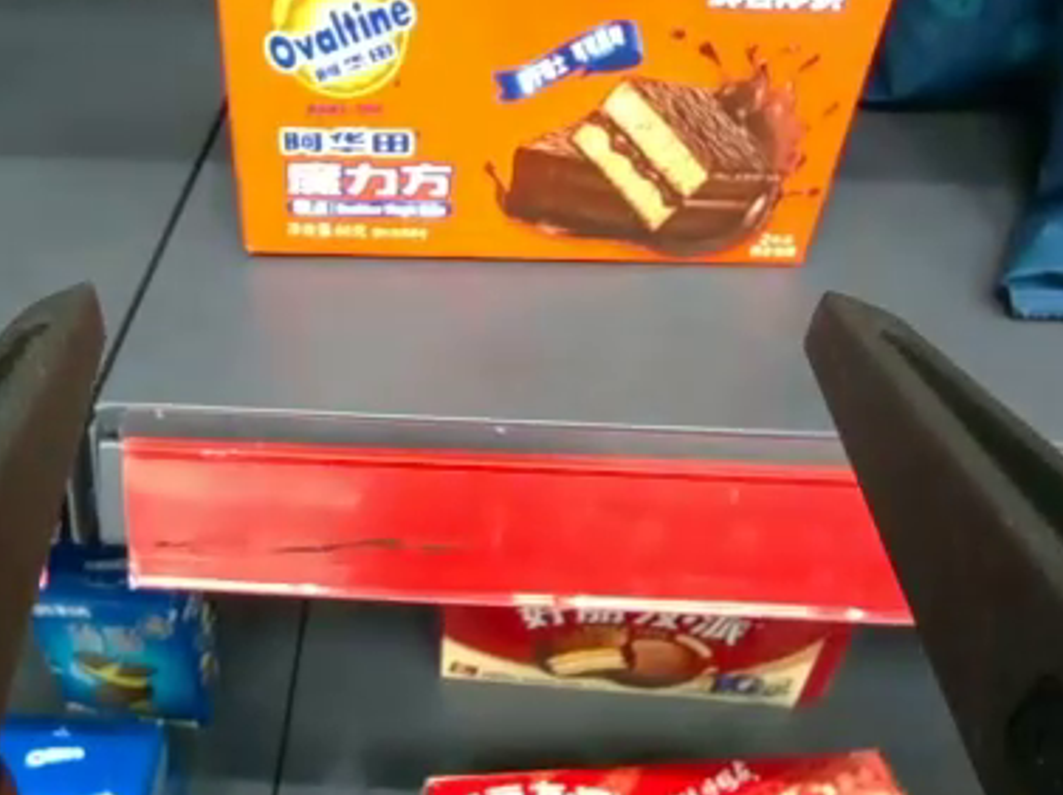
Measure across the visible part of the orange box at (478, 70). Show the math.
Real size ≈ 18.2 cm
Edge pixels: (226, 65), (864, 78)
Size in the image = sqrt((864 - 226)^2 + (78 - 65)^2) = 638 px
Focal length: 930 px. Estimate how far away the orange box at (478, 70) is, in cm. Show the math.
Depth = focal length * real size / size in the image = 930 * 18.2 / 638 = 26.5 cm
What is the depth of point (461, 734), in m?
0.624
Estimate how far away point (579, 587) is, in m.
0.247
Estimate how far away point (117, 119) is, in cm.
37.1
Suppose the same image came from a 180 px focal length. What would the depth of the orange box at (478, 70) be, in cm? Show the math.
Depth = focal length * real size / size in the image = 180 * 18.2 / 638 = 5.1 cm
